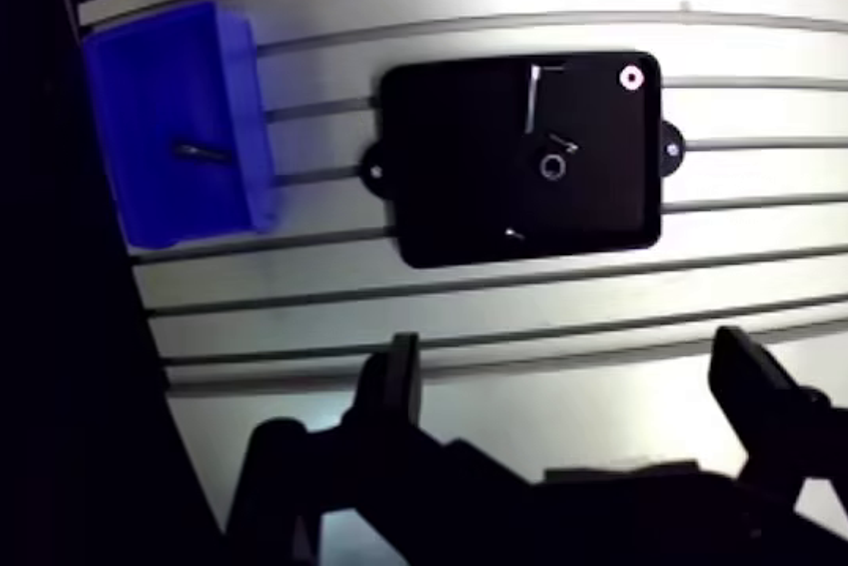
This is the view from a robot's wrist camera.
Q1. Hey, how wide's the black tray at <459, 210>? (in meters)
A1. The black tray at <459, 210> is approximately 0.152m in width.

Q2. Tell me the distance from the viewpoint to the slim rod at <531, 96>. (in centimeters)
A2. The distance between the lens and the slim rod at <531, 96> is 41.5cm.

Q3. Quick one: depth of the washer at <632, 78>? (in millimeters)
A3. Relative to the camera, the washer at <632, 78> sits at a depth of 414mm.

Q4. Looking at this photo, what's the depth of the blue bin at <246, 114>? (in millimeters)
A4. Relative to the camera, the blue bin at <246, 114> sits at a depth of 380mm.

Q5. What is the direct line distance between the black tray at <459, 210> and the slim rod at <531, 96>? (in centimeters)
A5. Straight-line distance, the black tray at <459, 210> to the slim rod at <531, 96>: 10.0cm.

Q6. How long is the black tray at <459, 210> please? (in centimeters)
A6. The real-world length of the black tray at <459, 210> comes to approximately 24.7cm.

